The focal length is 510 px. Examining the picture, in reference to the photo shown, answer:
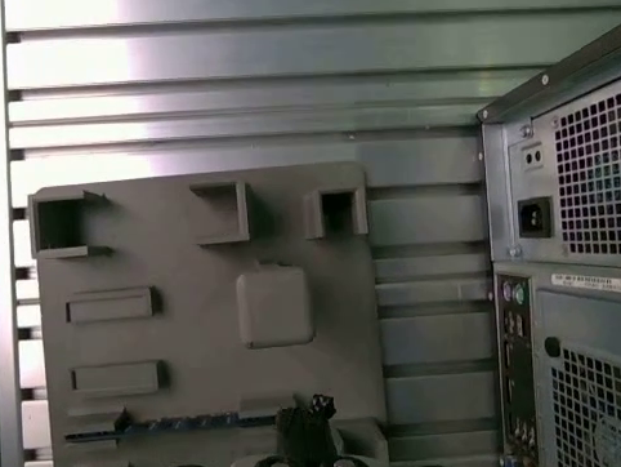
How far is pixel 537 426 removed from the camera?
0.971 ft

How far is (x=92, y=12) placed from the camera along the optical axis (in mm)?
331

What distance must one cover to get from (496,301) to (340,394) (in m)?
0.118

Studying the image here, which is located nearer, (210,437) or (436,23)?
(210,437)

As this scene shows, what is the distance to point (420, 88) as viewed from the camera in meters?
0.353

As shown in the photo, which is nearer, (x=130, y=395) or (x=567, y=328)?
(x=567, y=328)

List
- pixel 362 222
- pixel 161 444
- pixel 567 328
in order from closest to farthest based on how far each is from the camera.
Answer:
pixel 567 328 → pixel 362 222 → pixel 161 444

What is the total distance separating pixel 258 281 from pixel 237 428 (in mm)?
173

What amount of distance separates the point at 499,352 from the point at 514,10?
0.233 m

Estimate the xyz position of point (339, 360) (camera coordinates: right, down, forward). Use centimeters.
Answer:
(1.9, 8.3, 33.7)

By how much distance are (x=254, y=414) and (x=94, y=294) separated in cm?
12.3

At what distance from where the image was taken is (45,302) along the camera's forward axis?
31.7cm

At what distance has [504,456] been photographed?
337 mm

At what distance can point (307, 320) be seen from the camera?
7.69 inches

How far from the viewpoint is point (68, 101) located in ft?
1.080

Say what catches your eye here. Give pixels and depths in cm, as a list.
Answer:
- grey moulded tray (196, 365): 32.5 cm

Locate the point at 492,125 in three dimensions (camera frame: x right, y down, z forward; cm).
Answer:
(12.0, -7.1, 34.6)

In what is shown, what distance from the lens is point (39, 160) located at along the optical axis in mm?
326
